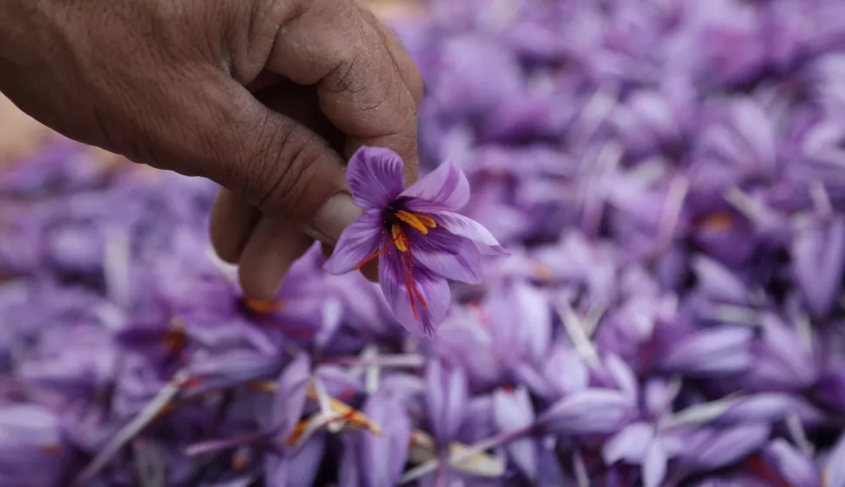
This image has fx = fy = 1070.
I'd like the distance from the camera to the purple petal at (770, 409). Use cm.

36.3

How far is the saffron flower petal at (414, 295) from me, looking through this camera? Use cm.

29.2

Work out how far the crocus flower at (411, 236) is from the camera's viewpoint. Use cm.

29.4

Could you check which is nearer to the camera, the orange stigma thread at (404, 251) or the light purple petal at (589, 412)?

orange stigma thread

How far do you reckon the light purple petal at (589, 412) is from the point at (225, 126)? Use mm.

152

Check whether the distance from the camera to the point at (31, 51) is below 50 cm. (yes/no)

Yes.

